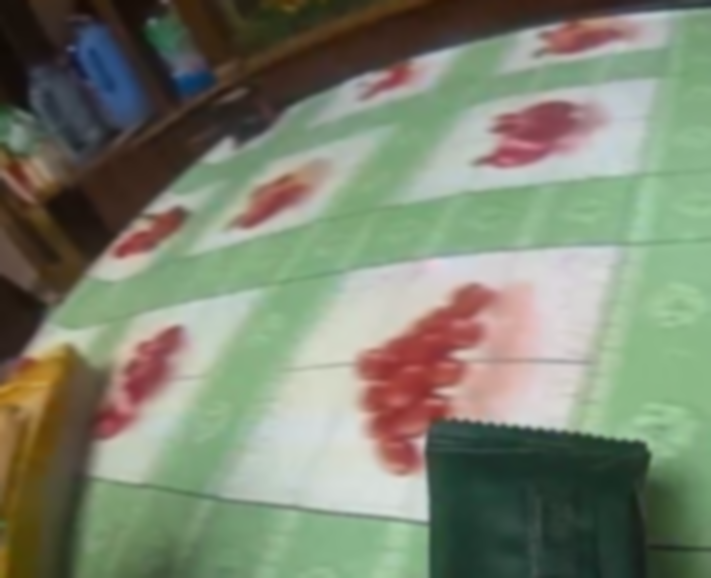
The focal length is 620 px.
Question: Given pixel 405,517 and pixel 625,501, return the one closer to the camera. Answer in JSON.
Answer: {"estimate": "pixel 625,501"}

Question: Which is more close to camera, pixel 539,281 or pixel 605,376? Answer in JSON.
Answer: {"estimate": "pixel 605,376"}

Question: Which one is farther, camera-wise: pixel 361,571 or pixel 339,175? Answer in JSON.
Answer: {"estimate": "pixel 339,175"}

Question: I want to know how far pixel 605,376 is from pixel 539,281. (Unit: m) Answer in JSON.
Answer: {"estimate_m": 0.064}

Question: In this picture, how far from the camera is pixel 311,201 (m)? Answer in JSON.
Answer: {"estimate_m": 0.432}

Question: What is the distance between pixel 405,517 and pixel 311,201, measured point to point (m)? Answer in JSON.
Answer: {"estimate_m": 0.285}

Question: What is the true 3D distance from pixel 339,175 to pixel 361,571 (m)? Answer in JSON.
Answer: {"estimate_m": 0.318}

